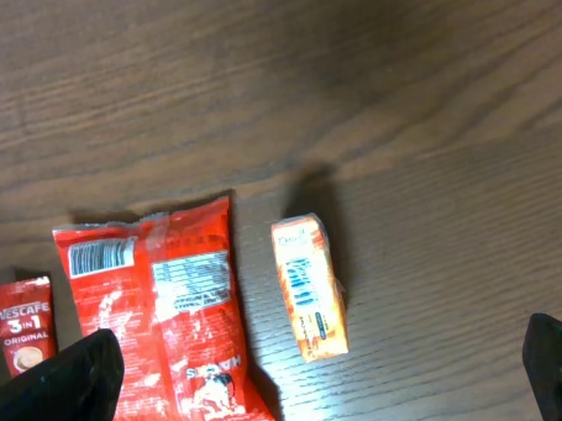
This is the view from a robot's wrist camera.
Q: Quick one: depth of the point at (246, 148)?
A: 0.263 meters
Q: In this picture, how far from the camera is the point at (84, 198)?
A: 0.276 meters
Q: So how far away from us is the point at (395, 159) in this picture?
A: 0.253 meters
Q: What is the depth value of the point at (290, 114)?
A: 0.260 meters
